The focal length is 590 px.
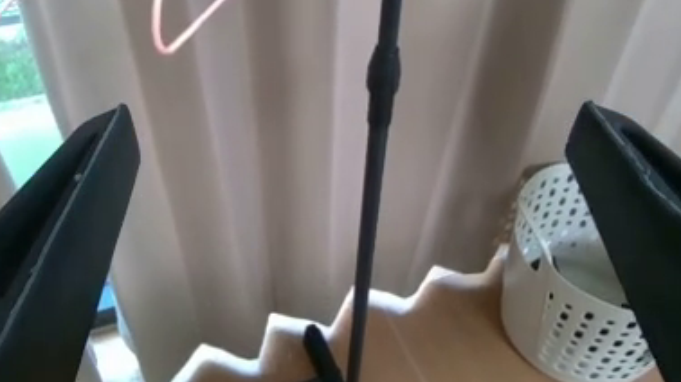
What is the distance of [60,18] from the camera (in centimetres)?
61.0

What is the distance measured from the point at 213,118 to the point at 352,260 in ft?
1.710

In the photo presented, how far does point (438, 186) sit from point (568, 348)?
39.8 cm

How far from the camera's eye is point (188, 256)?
102.1 cm

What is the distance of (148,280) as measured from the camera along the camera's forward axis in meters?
0.960

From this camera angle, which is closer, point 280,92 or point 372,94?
point 372,94

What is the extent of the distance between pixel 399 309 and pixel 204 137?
739mm

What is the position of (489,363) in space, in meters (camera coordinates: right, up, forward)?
(0.312, -0.360, 1.289)

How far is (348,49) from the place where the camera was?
0.797 m

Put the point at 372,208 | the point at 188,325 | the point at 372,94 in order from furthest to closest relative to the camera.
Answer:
the point at 188,325
the point at 372,208
the point at 372,94

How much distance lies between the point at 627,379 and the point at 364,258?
72.4 cm

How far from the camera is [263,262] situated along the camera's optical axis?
1125 mm

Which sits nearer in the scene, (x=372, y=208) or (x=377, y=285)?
(x=372, y=208)

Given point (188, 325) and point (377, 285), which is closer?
point (188, 325)

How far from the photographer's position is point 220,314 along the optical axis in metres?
1.129

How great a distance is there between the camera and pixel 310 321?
1.306m

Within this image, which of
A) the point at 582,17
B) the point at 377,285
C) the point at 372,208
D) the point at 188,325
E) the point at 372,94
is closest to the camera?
the point at 372,94

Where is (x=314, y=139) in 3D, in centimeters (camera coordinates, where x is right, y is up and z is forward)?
(-4.1, 8.1, 90.9)

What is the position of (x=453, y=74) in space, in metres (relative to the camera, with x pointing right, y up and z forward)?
(0.175, 0.183, 0.923)

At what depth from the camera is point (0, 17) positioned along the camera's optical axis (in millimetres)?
595

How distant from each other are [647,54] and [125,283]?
3.271ft

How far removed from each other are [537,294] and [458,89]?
1.434 ft

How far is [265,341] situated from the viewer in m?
1.299
